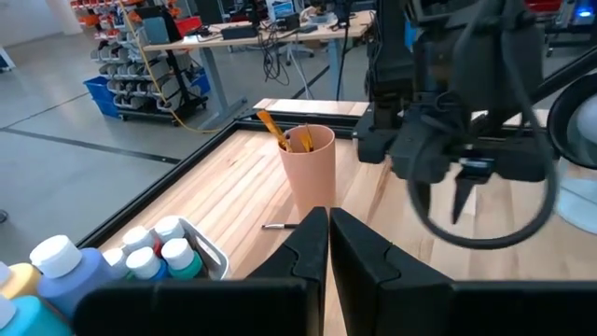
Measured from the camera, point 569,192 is 0.41 metres away.
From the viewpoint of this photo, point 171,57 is 2.83 metres away.
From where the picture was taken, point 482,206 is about 0.43 metres away.
